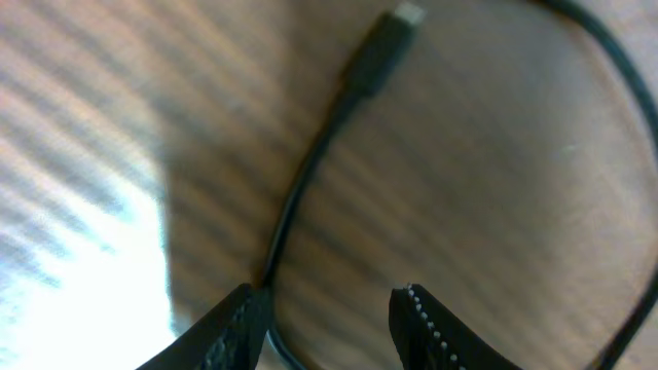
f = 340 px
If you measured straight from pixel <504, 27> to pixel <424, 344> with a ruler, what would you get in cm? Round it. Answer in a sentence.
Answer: It comes to 10 cm.
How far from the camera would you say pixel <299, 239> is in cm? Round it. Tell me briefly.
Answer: Somewhere near 10 cm.
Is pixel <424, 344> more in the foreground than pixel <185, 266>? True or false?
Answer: True
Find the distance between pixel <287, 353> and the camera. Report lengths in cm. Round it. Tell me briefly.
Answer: Maybe 11 cm.
